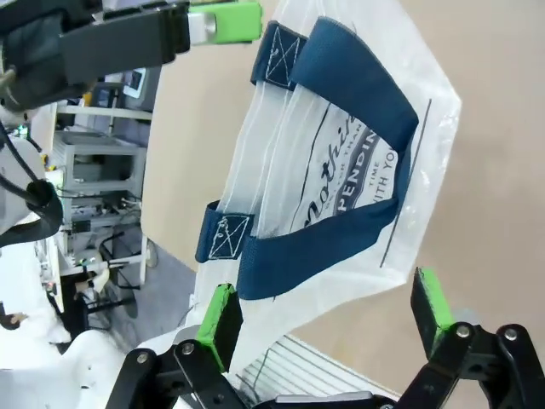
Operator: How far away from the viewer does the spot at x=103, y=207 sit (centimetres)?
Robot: About 239.7 cm
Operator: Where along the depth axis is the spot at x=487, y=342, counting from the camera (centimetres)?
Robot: About 7.8 cm
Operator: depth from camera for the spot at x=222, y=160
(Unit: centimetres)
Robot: About 57.5 cm
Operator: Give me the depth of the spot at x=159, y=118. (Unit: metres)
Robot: About 0.719 m
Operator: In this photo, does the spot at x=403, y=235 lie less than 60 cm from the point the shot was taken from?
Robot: Yes
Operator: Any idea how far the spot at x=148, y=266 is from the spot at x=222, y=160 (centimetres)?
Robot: About 234.8 cm
